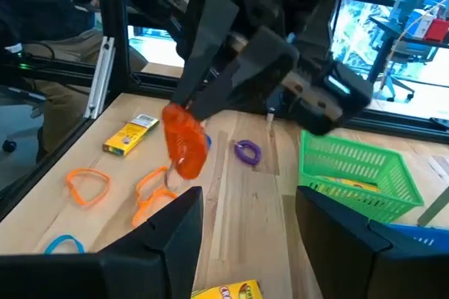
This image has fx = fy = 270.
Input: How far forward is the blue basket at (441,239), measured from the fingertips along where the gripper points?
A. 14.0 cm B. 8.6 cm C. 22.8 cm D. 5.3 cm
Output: A
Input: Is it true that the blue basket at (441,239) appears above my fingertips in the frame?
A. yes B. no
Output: B
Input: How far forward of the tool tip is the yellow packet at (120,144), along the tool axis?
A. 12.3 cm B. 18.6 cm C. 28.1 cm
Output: C
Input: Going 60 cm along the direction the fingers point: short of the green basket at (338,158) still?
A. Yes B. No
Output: B
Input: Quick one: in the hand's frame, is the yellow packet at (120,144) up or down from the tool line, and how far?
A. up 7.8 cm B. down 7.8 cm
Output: B
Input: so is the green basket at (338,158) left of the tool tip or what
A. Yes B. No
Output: B
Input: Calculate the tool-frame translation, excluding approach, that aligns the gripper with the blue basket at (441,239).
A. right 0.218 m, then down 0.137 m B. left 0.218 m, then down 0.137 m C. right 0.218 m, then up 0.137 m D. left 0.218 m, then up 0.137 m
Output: A
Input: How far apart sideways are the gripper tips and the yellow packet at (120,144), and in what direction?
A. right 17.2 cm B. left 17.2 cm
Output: B
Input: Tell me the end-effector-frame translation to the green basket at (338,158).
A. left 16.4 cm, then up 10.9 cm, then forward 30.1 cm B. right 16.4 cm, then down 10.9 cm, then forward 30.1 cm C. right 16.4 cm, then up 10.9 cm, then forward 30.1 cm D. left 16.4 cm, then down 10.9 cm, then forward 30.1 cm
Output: B
